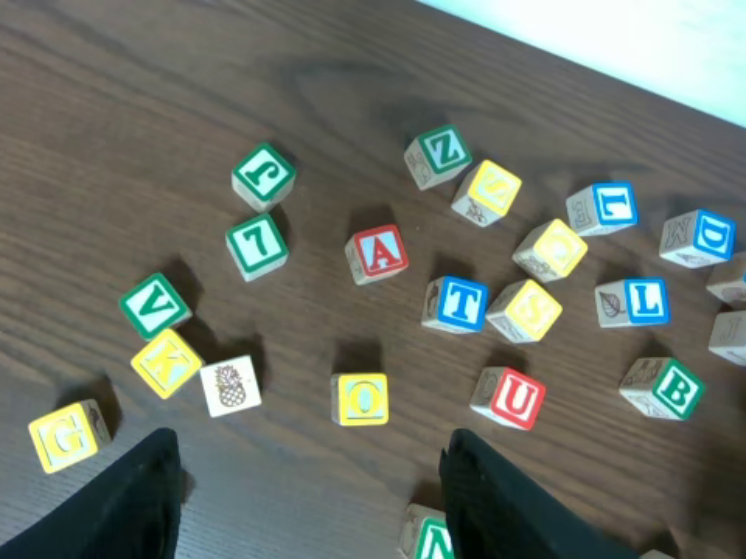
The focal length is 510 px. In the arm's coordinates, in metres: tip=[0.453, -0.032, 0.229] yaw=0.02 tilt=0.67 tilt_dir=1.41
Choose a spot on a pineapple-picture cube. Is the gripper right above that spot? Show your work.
Pineapple-picture cube: pixel (227, 378)
Where the gripper would land: (254, 406)
Offset right in the picture ≈ -0.016 m
Offset up in the picture ≈ 0.015 m
Picture right, in the arm's axes = (cos(yaw), sin(yaw)) = (cos(0.02), sin(0.02)) = (1.000, 0.020)
Picture up, in the arm's axes = (-sin(yaw), cos(yaw)) = (-0.020, 1.000)
Move = offset right · picture right + offset up · picture up = -0.016 · (1.000, 0.020) + 0.015 · (-0.020, 1.000) = (-0.016, 0.015) m
New position = tip + move = (0.453, -0.032) + (-0.016, 0.015) = (0.437, -0.017) m
Distance to move = √((-0.016)² + 0.015²) = 0.022 m
Lined up (within 0.02 m)? 0.022 ≥ 0.02, so no
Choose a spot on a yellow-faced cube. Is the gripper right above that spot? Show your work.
Yellow-faced cube: pixel (550, 250)
Where the gripper would land: (254, 406)
Offset right in the picture ≈ 0.192 m
Offset up in the picture ≈ 0.101 m
Picture right, in the arm's axes = (cos(yaw), sin(yaw)) = (cos(0.02), sin(0.02)) = (1.000, 0.020)
Picture up, in the arm's axes = (-sin(yaw), cos(yaw)) = (-0.020, 1.000)
Move = offset right · picture right + offset up · picture up = 0.192 · (1.000, 0.020) + 0.101 · (-0.020, 1.000) = (0.190, 0.105) m
New position = tip + move = (0.453, -0.032) + (0.190, 0.105) = (0.643, 0.073) m
Distance to move = √(0.190² + 0.105²) = 0.217 m
Lined up (within 0.02 m)? 0.217 ≥ 0.02, so no
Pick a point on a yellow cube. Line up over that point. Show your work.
Yellow cube: pixel (168, 362)
Where the gripper would land: (254, 406)
Offset right in the picture ≈ -0.050 m
Offset up in the picture ≈ 0.024 m
Picture right, in the arm's axes = (cos(yaw), sin(yaw)) = (cos(0.02), sin(0.02)) = (1.000, 0.020)
Picture up, in the arm's axes = (-sin(yaw), cos(yaw)) = (-0.020, 1.000)
Move = offset right · picture right + offset up · picture up = -0.050 · (1.000, 0.020) + 0.024 · (-0.020, 1.000) = (-0.050, 0.023) m
New position = tip + move = (0.453, -0.032) + (-0.050, 0.023) = (0.403, -0.009) m
Distance to move = √((-0.050)² + 0.023²) = 0.055 m
Lined up before moving (within 0.02 m)? 0.055 ≥ 0.02, so no
